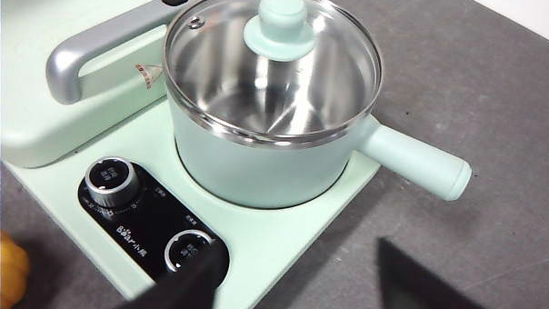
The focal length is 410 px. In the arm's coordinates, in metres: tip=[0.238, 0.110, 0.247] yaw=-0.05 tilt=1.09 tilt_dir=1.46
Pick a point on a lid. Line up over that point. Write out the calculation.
Lid: at (271, 65)
Spot straight below the gripper: below the picture
Error right in the picture ~ -0.012 m
Error up in the picture ~ 0.170 m
Picture right, in the arm's axes = (cos(yaw), sin(yaw)) = (cos(-0.05), sin(-0.05)) = (0.999, -0.050)
Picture up, in the arm's axes = (-sin(yaw), cos(yaw)) = (0.050, 0.999)
Move = error right * picture right + error up * picture up = -0.012 * (0.999, -0.050) + 0.170 * (0.050, 0.999) = (-0.003, 0.170) m
Goal = tip + move = (0.238, 0.110) + (-0.003, 0.170) = (0.235, 0.280) m
Distance to move = sqrt((-0.003)**2 + 0.170**2) = 0.170 m
Lined up already (within 0.02 m)? 0.170 >= 0.02, so no
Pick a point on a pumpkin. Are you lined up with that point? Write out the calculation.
Pumpkin: at (14, 265)
Spot straight below the gripper: below the picture
Error right in the picture ~ -0.181 m
Error up in the picture ~ 0.072 m
Picture right, in the arm's axes = (cos(yaw), sin(yaw)) = (cos(-0.05), sin(-0.05)) = (0.999, -0.050)
Picture up, in the arm's axes = (-sin(yaw), cos(yaw)) = (0.050, 0.999)
Move = error right * picture right + error up * picture up = -0.181 * (0.999, -0.050) + 0.072 * (0.050, 0.999) = (-0.177, 0.081) m
Goal = tip + move = (0.238, 0.110) + (-0.177, 0.081) = (0.061, 0.191) m
Distance to move = sqrt((-0.177)**2 + 0.081**2) = 0.195 m
Lined up (within 0.02 m)? 0.195 >= 0.02, so no
